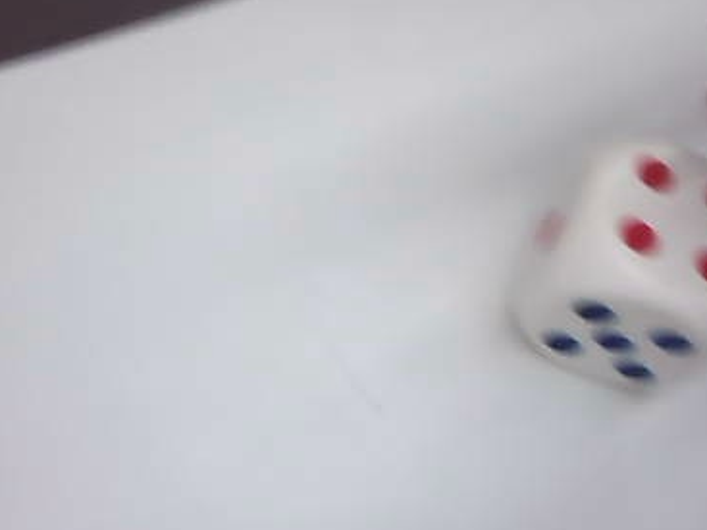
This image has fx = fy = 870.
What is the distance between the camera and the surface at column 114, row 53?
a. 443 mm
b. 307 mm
a
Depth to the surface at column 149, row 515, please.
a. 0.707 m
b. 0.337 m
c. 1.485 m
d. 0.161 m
b
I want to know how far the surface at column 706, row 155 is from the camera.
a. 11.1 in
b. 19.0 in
b
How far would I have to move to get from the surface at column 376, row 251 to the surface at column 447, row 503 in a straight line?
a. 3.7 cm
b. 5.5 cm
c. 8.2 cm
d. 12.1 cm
d
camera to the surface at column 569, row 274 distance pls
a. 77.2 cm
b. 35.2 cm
b
